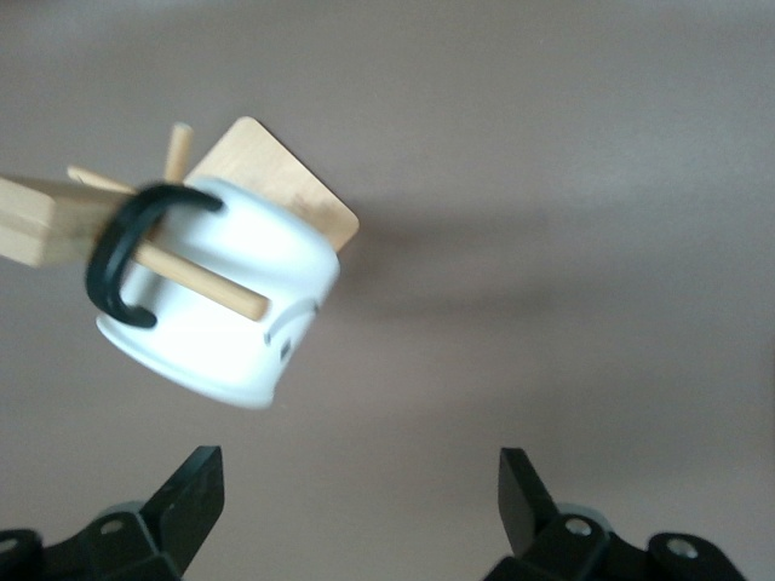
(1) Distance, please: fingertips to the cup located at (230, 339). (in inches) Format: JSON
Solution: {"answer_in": 3}
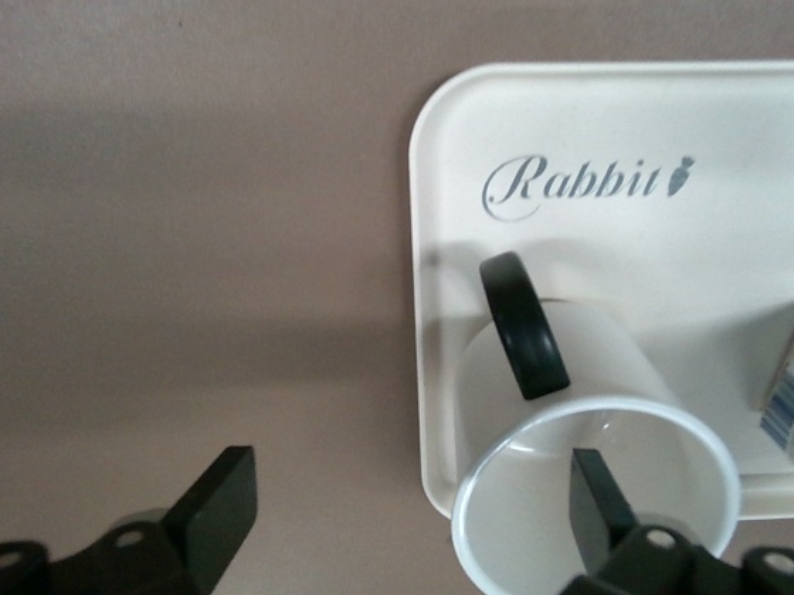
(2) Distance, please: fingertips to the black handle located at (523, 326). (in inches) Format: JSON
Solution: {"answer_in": 2}
